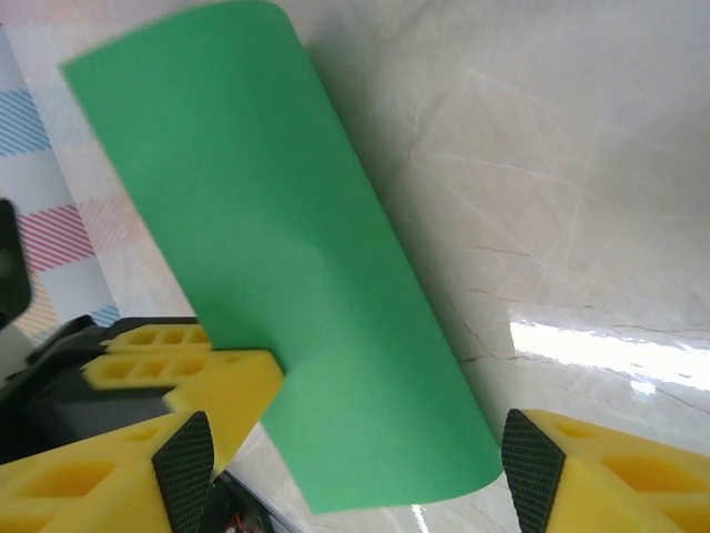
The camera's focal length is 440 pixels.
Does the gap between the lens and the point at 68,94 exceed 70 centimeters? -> No
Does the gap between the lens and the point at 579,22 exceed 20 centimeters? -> No
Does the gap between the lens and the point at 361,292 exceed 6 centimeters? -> Yes
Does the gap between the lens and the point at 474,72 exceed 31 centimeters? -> No
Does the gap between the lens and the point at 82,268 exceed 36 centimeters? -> Yes
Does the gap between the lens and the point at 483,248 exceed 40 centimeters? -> No
